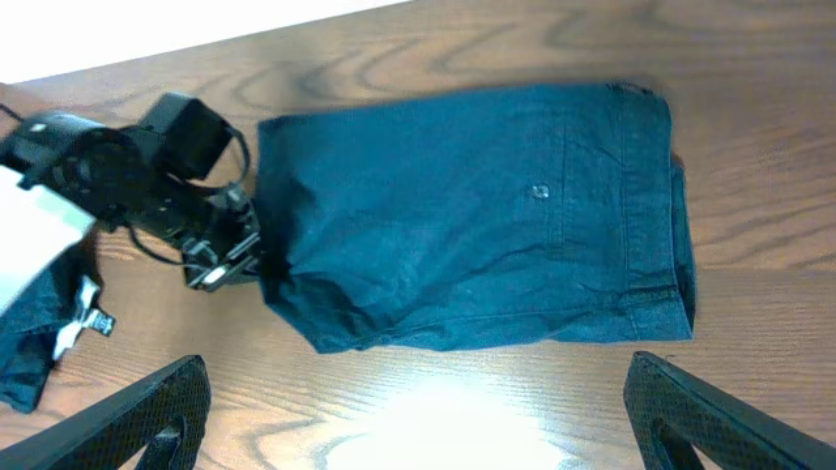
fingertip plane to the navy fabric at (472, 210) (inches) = 13.6
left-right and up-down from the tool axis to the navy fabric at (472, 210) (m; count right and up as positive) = [0.059, -0.094]
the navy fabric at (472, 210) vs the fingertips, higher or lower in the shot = higher
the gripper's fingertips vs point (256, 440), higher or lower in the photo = higher
